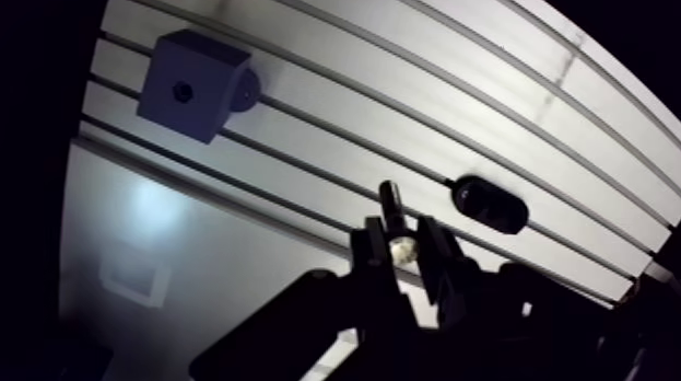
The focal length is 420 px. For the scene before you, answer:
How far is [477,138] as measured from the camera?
16.82 inches

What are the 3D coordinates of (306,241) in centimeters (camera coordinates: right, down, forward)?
(-3.8, 5.8, 47.6)

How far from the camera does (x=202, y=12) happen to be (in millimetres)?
366

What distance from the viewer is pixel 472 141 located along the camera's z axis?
43.7 cm

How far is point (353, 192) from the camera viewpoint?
45.7cm

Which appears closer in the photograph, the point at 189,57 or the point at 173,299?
the point at 189,57

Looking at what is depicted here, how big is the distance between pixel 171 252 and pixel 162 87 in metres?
0.229

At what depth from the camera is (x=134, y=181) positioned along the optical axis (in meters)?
0.434

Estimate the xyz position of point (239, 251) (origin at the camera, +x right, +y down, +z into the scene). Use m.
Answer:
(-0.118, 0.071, 0.480)

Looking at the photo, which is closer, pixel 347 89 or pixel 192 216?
pixel 347 89

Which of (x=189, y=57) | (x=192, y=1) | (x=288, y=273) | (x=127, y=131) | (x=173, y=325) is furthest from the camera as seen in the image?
(x=173, y=325)

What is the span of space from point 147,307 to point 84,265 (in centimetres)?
10.6

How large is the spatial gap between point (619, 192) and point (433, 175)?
0.862ft

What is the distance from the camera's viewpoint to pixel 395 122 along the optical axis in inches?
16.55

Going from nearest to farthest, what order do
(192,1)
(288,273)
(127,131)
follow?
(192,1) → (127,131) → (288,273)

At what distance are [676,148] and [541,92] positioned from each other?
0.243 meters

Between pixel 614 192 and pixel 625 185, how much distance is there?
0.019m

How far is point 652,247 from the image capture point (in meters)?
0.501

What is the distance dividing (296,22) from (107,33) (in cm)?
20.7

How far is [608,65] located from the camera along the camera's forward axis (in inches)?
15.17

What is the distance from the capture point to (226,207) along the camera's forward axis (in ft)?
1.497

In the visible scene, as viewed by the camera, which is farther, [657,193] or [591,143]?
[657,193]

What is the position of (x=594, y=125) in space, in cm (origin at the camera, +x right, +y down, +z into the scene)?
(29.4, -7.5, 41.8)
